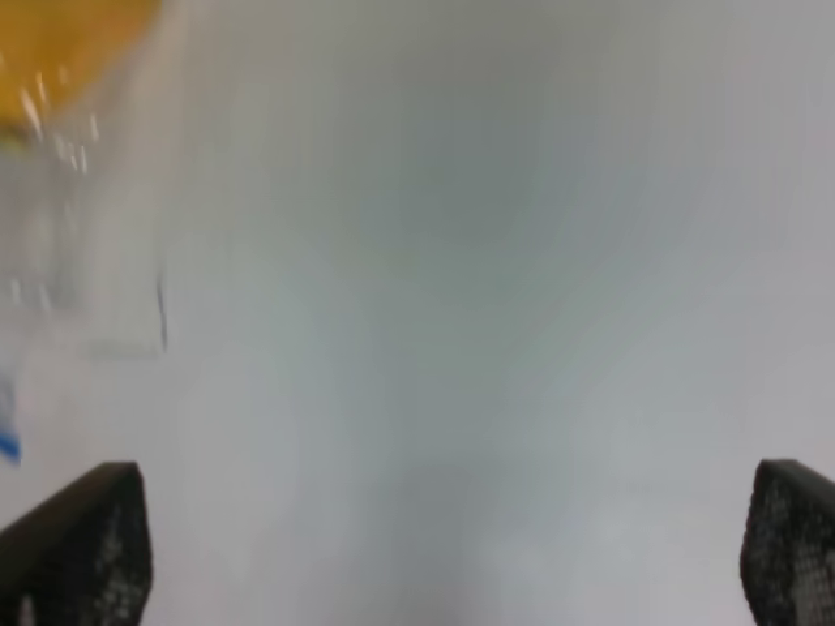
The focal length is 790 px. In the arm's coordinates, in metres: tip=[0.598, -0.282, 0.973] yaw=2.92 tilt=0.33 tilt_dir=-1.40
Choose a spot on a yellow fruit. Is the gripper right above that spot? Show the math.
Yellow fruit: at (59, 54)
Going straight down, the gripper lands at: (475, 337)
Offset right in the image ≈ -0.159 m
Offset up in the image ≈ 0.112 m
Image right, in the arm's axes = (cos(yaw), sin(yaw)) = (cos(2.92), sin(2.92)) = (-0.976, 0.220)
Image up, in the arm's axes = (-sin(yaw), cos(yaw)) = (-0.220, -0.976)
Move = offset right · image right + offset up · image up = -0.159 · (-0.976, 0.220) + 0.112 · (-0.220, -0.976) = (0.131, -0.144) m
Goal = tip + move = (0.598, -0.282) + (0.131, -0.144) = (0.729, -0.426) m
Distance to move = √(0.131² + (-0.144)²) = 0.195 m
Lined up (within 0.02 m)? 0.195 ≥ 0.02, so no
